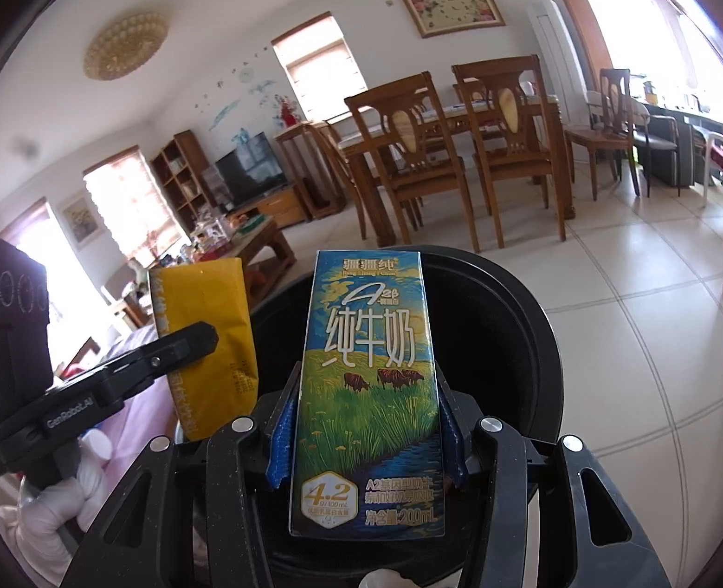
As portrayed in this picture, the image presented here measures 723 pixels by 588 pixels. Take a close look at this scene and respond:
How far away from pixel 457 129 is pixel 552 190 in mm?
934

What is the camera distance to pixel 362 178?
1.694 m

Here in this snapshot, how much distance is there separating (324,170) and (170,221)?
8.468ft

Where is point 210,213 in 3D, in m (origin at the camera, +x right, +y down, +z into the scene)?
(-2.070, -1.112, 3.472)

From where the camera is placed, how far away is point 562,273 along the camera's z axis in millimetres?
1121

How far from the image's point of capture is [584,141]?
4.465ft

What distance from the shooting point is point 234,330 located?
150mm

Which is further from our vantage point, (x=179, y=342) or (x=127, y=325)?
(x=127, y=325)

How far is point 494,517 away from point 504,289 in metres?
0.161

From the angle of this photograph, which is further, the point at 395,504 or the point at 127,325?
the point at 127,325

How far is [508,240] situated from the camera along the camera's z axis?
147.4 centimetres

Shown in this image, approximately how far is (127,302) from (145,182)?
82.91 inches

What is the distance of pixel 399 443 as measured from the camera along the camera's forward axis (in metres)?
0.084

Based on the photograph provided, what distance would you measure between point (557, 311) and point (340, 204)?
258.6 cm

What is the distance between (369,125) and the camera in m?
2.859

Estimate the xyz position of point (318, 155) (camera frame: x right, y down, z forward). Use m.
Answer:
(-0.466, -1.491, 2.839)

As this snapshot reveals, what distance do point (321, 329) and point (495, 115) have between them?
4.783 feet

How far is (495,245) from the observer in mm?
1486

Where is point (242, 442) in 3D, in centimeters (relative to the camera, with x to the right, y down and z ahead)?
(-3.3, 4.1, 6.8)

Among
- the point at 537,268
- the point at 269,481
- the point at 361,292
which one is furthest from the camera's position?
the point at 537,268

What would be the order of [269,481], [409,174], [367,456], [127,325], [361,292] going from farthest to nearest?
[127,325], [409,174], [361,292], [367,456], [269,481]

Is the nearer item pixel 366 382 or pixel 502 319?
pixel 366 382

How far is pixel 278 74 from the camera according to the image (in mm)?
2589
